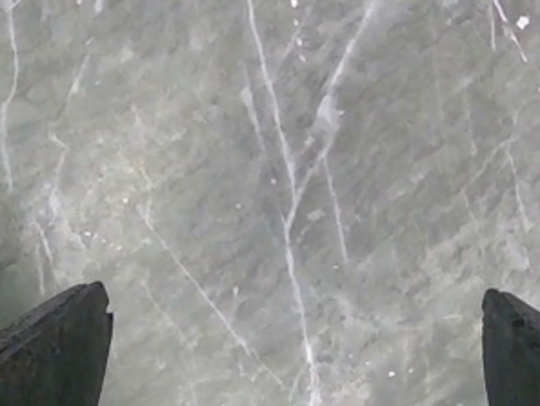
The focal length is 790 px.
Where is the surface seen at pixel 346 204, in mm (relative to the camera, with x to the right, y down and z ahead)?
(43, 1, 430)

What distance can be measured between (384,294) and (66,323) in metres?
0.323

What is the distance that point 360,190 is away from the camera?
43.0cm

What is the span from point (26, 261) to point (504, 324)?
33.4cm

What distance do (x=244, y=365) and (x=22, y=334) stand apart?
0.323 meters

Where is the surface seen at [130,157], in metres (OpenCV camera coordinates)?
(-0.073, -0.024, 0.420)

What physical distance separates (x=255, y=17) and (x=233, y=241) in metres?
0.120

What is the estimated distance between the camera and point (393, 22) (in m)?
0.426

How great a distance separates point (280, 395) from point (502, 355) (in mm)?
316

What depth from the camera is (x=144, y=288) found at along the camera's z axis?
1.393 feet

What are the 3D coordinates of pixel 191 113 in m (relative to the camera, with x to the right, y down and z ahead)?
(-0.041, -0.047, 0.421)

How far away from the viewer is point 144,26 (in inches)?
16.43

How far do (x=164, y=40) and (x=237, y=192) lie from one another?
88 millimetres

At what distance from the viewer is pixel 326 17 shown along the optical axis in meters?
0.423

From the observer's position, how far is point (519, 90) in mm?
433

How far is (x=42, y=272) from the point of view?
1.380 feet

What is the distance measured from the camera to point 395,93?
42.8 cm

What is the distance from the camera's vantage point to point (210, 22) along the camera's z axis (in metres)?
0.420
